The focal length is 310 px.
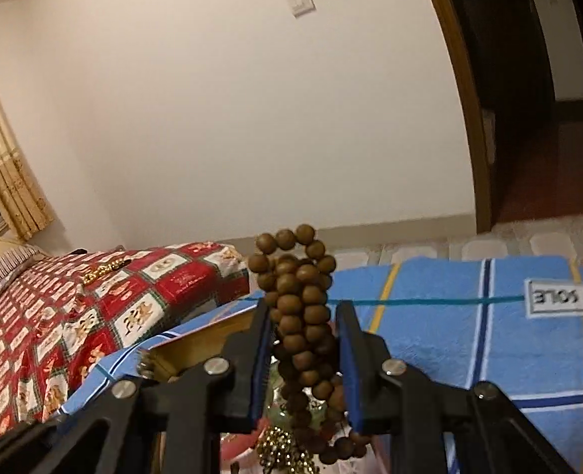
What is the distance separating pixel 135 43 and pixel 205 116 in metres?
0.573

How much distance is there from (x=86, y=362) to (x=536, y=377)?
478 mm

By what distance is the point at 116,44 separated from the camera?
3.886ft

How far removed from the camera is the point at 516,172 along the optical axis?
140.2 centimetres

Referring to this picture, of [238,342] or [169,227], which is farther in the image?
[169,227]

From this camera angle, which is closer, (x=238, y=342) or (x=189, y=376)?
(x=189, y=376)

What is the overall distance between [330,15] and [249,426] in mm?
1144

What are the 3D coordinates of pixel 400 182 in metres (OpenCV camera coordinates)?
(0.428, -0.211, 1.143)

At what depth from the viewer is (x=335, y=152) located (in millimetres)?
1171

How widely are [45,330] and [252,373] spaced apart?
0.628m

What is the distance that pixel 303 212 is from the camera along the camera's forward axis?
55.02 inches

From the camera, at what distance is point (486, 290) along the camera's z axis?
0.187 meters

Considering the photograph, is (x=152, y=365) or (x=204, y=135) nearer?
(x=152, y=365)

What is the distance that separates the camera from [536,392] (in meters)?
0.116

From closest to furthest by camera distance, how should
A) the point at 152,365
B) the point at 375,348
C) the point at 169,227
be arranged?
the point at 375,348
the point at 152,365
the point at 169,227

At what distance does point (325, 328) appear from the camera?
4.25 inches

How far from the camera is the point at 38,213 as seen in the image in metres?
1.567

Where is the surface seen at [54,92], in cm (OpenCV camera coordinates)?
(-171.6, -102.0, 153.9)

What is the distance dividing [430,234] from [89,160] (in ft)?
7.081

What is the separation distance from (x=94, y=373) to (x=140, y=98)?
1.476 metres

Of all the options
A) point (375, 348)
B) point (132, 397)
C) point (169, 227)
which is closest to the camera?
point (132, 397)

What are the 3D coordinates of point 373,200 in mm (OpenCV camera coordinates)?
(336, -150, 1236)

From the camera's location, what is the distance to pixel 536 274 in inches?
6.84
